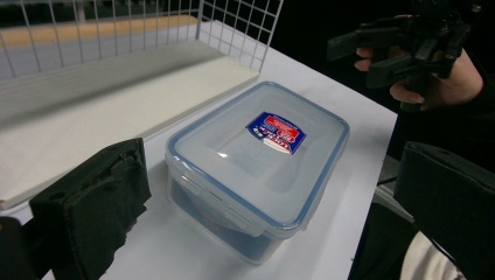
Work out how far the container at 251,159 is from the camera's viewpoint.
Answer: 0.210 m
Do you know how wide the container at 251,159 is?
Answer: 0.124 m
